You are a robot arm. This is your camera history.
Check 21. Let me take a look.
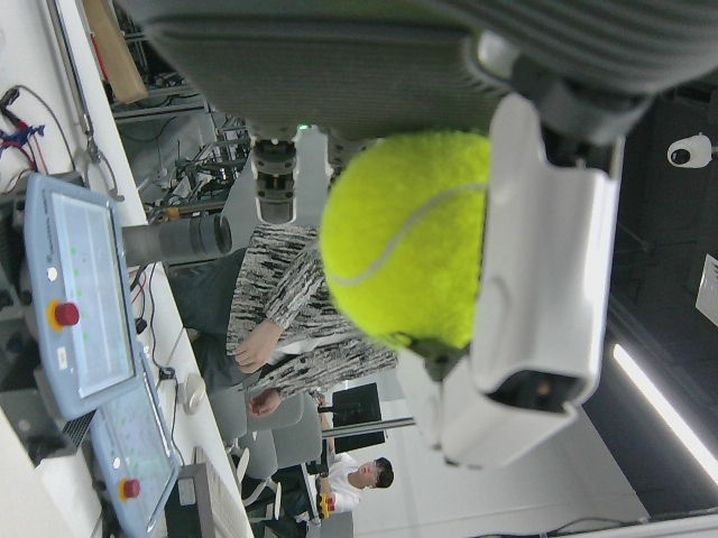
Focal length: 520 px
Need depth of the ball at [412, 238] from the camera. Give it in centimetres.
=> The camera's distance to the ball at [412, 238] comes out to 10.4 cm.
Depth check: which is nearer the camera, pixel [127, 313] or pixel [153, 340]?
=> Depth-wise, of pixel [127, 313] and pixel [153, 340], the nearer is pixel [127, 313].
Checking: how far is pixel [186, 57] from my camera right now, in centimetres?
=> Pixel [186, 57] has a depth from the camera of 7.8 cm.
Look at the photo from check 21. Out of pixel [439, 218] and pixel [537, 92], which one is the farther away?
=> Between pixel [537, 92] and pixel [439, 218], the one that lies farther from the camera is pixel [439, 218].
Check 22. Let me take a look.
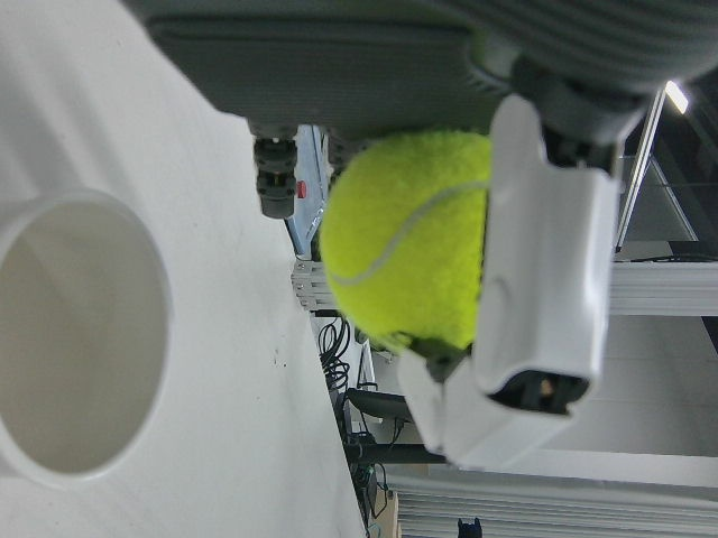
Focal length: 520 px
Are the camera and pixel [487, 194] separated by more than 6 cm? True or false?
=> True
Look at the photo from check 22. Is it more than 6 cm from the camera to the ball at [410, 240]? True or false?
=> True
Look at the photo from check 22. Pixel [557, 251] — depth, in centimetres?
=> The camera's distance to pixel [557, 251] comes out to 6.6 cm.
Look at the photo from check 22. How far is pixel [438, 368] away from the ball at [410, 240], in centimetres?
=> Taking depth into account, pixel [438, 368] and the ball at [410, 240] are 2.4 cm apart.
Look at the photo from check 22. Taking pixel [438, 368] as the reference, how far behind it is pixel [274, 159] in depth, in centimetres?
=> From the camera, pixel [274, 159] is more distant than pixel [438, 368] by 6.0 cm.
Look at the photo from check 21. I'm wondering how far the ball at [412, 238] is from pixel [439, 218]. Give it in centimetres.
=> Measured point to point, pixel [439, 218] and the ball at [412, 238] are 0.7 cm apart.
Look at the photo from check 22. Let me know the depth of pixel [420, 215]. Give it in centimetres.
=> The estimated depth of pixel [420, 215] from the camera is 9.2 cm.
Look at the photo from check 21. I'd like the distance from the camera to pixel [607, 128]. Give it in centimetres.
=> Looking through the camera, pixel [607, 128] is about 6.3 cm away.
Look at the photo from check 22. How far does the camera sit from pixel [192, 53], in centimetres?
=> From the lens, pixel [192, 53] is about 7.4 cm away.
